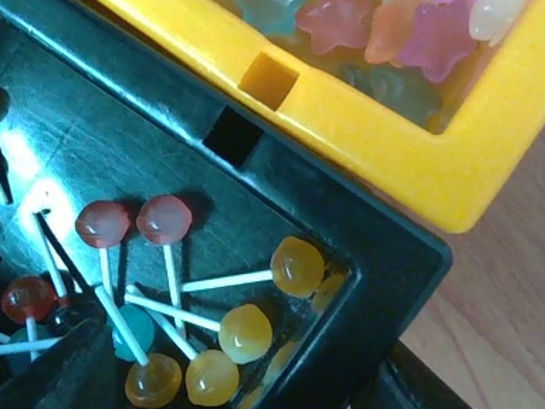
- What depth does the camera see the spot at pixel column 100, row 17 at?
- 8.6 cm.
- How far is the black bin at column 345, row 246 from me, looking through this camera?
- 8.1 cm.
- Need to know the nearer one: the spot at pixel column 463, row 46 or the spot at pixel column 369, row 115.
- The spot at pixel column 369, row 115.
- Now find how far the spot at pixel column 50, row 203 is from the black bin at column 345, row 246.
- 11.7 cm.
